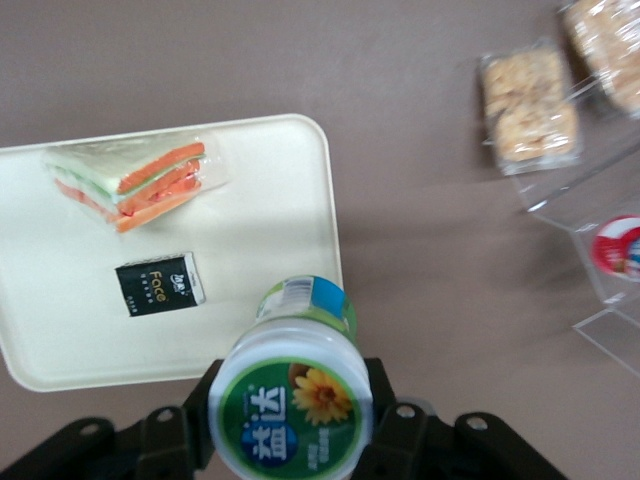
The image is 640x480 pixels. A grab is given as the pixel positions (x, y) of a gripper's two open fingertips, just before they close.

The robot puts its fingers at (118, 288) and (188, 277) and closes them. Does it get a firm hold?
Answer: No

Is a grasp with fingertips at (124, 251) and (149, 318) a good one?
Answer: Yes

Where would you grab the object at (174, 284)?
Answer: [[155, 247], [174, 313]]

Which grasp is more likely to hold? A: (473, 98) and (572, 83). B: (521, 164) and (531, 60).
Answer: A

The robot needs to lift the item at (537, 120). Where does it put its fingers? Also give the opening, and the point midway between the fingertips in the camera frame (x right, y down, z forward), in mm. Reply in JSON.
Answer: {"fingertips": [[475, 113], [575, 105]], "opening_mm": 90, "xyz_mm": [181, -118, 344]}

